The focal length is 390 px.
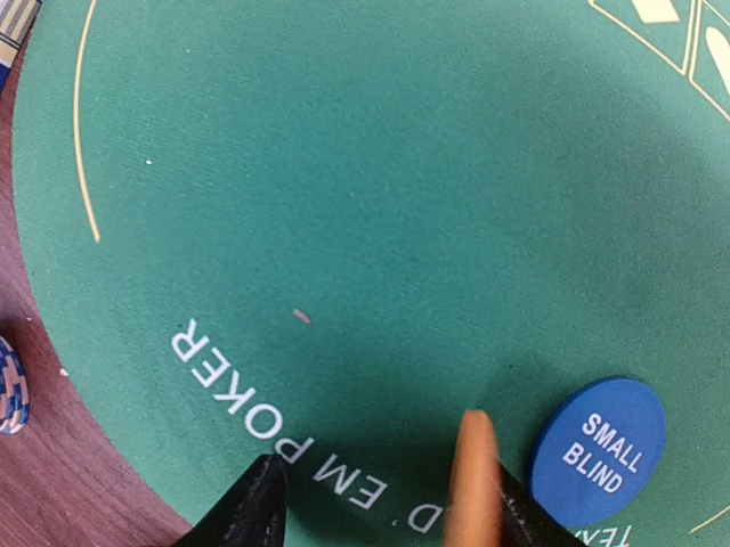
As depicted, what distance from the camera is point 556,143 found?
0.09 metres

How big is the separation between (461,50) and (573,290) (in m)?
0.07

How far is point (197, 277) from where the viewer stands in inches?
3.69

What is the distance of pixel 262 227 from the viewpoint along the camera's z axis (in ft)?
0.31

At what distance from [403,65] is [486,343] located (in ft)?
0.25

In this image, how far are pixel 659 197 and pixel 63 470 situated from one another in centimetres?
22.1

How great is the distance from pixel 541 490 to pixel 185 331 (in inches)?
4.26

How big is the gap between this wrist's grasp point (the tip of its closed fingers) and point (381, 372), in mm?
30

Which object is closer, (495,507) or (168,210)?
(495,507)

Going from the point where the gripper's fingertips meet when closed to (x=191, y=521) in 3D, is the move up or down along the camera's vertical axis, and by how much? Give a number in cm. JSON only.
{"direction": "down", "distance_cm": 2.4}

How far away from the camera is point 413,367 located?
0.09 m

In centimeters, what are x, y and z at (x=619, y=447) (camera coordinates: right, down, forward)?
(7.4, 5.2, 9.0)

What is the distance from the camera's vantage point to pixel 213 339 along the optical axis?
94mm

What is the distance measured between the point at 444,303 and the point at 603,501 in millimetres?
84

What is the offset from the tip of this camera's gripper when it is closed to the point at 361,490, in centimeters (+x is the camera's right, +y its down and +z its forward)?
(-0.4, 0.5, 0.1)

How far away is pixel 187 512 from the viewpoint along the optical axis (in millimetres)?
94

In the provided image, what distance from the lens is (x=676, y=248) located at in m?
0.09

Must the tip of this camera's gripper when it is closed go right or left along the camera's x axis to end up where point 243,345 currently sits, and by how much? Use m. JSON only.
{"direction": "left", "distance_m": 0.034}

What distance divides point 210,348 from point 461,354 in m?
0.06

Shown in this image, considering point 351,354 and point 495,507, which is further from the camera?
point 351,354

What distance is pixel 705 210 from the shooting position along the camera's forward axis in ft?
0.30

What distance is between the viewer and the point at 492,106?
3.66 inches

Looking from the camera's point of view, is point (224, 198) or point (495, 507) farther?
point (224, 198)

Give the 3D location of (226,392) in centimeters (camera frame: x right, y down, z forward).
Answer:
(-3.8, 3.2, 9.4)

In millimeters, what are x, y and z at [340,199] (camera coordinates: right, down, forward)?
(-7, -17, 93)
